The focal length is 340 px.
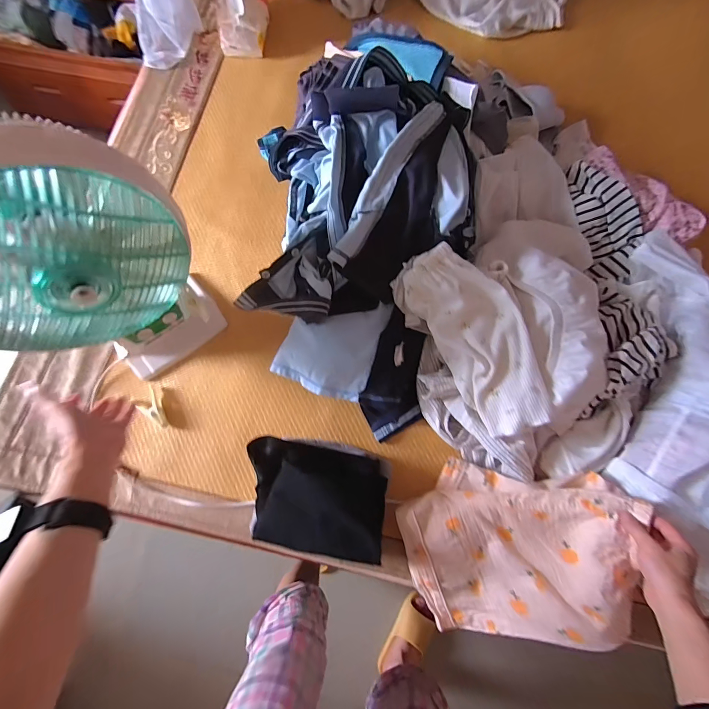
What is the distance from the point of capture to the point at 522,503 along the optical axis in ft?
1.684

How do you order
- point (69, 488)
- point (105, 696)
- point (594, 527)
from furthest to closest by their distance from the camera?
point (105, 696)
point (594, 527)
point (69, 488)

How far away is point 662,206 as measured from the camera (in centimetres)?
60.2

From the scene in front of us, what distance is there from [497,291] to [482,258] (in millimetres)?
119

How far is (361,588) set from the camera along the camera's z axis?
1.208 m

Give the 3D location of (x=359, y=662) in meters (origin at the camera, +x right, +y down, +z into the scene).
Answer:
(0.018, 1.008, 1.102)

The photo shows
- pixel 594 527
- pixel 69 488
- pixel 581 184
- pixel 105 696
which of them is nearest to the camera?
pixel 69 488

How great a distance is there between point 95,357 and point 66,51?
108.8cm

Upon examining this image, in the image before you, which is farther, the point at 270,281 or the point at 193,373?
the point at 193,373

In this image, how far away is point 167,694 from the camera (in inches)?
35.71

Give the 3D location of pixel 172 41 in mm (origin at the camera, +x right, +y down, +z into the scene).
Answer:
(-408, -702, 753)

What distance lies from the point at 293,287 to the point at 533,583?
592mm

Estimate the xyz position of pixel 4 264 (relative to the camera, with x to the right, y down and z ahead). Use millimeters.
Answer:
(-368, -95, 354)

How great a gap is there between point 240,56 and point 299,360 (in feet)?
2.386

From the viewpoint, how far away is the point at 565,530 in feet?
1.661

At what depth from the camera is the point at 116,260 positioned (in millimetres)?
415

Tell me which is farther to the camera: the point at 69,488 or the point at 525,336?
the point at 525,336

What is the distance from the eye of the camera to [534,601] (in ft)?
1.666

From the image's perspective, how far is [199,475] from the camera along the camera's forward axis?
603 mm

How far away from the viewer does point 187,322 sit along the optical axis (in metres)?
0.631

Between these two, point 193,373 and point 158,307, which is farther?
point 193,373

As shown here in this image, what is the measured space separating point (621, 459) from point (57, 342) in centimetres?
85.4

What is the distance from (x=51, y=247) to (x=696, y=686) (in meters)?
0.796
